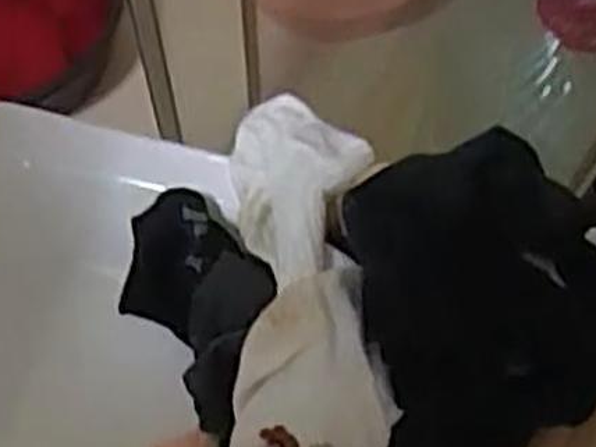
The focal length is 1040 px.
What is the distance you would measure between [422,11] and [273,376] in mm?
1077

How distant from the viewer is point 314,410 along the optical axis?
422 millimetres

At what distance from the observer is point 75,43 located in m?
1.468

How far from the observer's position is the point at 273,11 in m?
1.485

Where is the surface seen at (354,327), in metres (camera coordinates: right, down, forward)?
(0.023, 0.044, 0.428)

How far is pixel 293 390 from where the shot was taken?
0.424m

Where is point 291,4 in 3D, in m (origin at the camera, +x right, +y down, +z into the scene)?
(-0.009, -0.300, 1.473)

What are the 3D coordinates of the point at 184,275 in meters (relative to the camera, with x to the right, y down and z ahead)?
(-0.052, 0.024, 0.475)

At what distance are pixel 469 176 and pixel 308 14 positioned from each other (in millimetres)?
1035

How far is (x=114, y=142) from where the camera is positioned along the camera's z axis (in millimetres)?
524

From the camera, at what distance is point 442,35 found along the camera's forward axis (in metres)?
1.447

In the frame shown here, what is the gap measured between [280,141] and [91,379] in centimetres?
15.0

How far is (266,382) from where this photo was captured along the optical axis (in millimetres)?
426

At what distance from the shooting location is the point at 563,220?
1.497 feet

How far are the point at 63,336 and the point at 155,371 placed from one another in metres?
0.052

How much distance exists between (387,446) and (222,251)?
113 millimetres

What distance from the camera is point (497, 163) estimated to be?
1.497 feet

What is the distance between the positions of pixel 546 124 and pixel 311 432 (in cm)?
69.3
